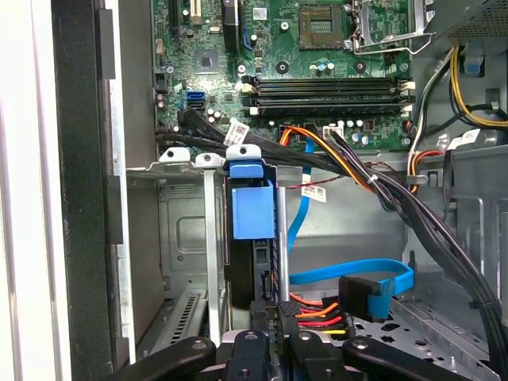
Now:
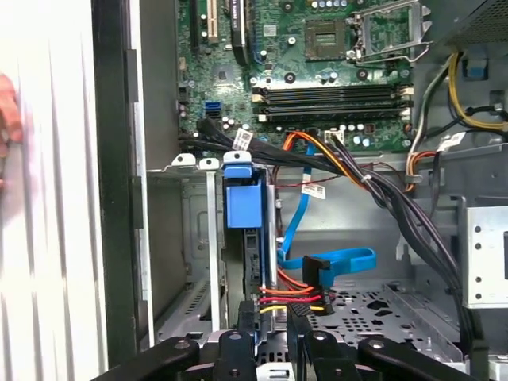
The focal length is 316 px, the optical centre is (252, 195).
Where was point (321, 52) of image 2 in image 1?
[316, 40]
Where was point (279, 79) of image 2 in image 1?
[270, 69]
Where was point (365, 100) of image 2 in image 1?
[364, 94]
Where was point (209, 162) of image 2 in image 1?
[207, 158]
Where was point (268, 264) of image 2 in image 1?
[280, 281]
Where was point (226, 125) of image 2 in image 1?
[212, 118]
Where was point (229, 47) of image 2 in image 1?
[215, 29]
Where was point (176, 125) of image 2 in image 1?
[153, 117]
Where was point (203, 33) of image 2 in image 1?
[184, 12]
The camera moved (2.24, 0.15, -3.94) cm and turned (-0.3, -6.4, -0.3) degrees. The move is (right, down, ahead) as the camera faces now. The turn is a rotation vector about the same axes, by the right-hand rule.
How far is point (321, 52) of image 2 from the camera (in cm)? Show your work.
Match in image 1: (316, 40)
Lens distortion: small
Corrected for the turn = (316, 40) rotated by (0.3, 6.4, 0.3) degrees = (355, 34)
Disparity in x = 355 - 321 = 34 px
Pixels from centre = 355 - 252 = 103 px
Depth = (focal length * move right - pixels from centre * move ahead) / disparity = (316 * 2.24 - 103 * (-3.94)) / 34 = (707.84 - (-405.82)) / 34 = 1113.66 / 34 = 32.8 cm
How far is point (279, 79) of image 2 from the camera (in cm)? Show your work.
Match in image 1: (270, 69)
Lens distortion: small
Corrected for the turn = (270, 69) rotated by (0.3, 6.4, 0.3) degrees = (307, 66)
Disparity in x = 307 - 279 = 28 px
Pixels from centre = 307 - 252 = 55 px
Depth = (focal length * move right - pixels from centre * move ahead) / disparity = (316 * 2.24 - 55 * (-3.94)) / 28 = (707.84 - (-216.7)) / 28 = 924.54 / 28 = 33.0 cm
